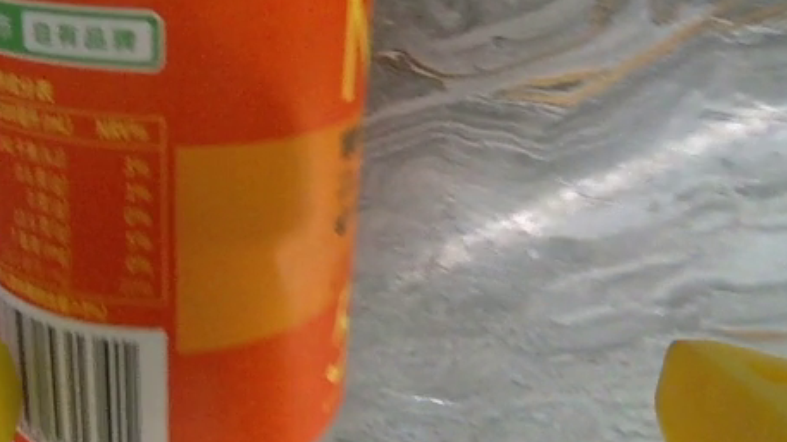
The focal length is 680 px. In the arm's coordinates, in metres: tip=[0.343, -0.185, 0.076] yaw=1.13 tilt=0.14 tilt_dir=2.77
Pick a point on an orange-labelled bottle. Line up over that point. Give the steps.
Orange-labelled bottle: pixel (181, 229)
Going straight down, the gripper lands at: (336, 354)
Offset right in the picture ≈ -0.018 m
Offset up in the picture ≈ 0.025 m
Picture right, in the arm's axes = (cos(yaw), sin(yaw)) = (cos(1.13), sin(1.13)) = (0.427, 0.904)
Picture up, in the arm's axes = (-sin(yaw), cos(yaw)) = (-0.904, 0.427)
Move = offset right × picture right + offset up × picture up = -0.018 × (0.427, 0.904) + 0.025 × (-0.904, 0.427) = (-0.030, -0.006) m
Target = tip + move = (0.343, -0.185) + (-0.030, -0.006) = (0.313, -0.191) m
Distance to move = √((-0.030)² + (-0.006)²) = 0.031 m
Lined up before the move (within 0.02 m)? 0.031 ≥ 0.02, so no
